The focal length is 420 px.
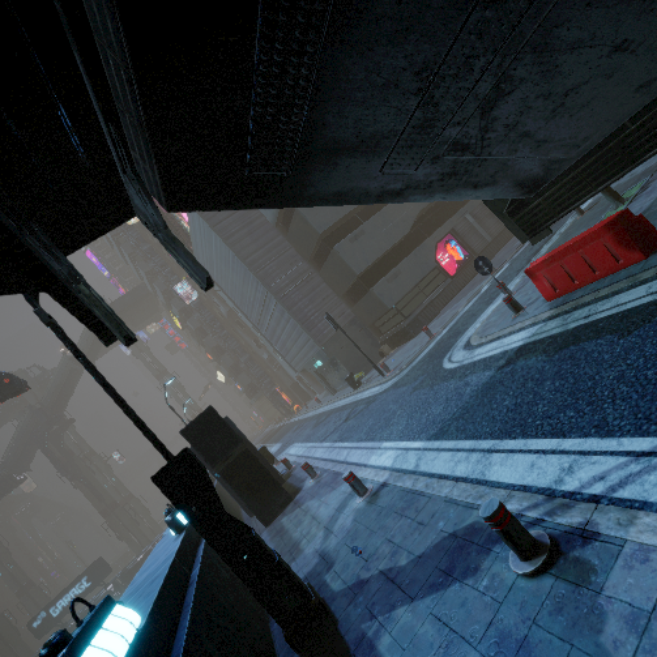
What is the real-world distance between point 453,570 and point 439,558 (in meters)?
0.39

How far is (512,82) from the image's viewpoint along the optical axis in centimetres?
412

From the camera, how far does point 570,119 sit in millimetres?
4918

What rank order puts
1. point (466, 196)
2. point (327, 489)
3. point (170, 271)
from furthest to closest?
point (170, 271)
point (327, 489)
point (466, 196)

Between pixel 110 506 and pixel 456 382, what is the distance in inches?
2410

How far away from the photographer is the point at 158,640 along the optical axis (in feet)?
13.1

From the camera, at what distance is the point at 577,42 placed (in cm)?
373

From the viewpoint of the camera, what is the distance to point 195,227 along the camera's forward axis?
27995mm

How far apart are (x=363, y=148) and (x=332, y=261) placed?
18740mm

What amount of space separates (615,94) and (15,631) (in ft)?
242

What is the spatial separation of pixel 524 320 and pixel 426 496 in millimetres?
5331

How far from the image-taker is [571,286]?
8.63m

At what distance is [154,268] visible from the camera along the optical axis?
163ft

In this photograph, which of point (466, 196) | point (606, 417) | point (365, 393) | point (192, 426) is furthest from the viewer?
point (365, 393)

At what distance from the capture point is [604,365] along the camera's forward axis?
18.0 ft

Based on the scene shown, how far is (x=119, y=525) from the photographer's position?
57673mm

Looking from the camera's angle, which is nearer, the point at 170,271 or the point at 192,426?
the point at 192,426

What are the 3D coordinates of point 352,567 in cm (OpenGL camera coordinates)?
(38, -363, -657)

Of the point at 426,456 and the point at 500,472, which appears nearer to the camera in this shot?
the point at 500,472

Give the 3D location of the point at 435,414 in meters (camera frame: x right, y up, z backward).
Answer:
(2.42, -1.91, -9.33)

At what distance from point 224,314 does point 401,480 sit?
4234 centimetres

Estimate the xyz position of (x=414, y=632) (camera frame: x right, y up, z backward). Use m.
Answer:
(0.88, -3.06, -4.34)
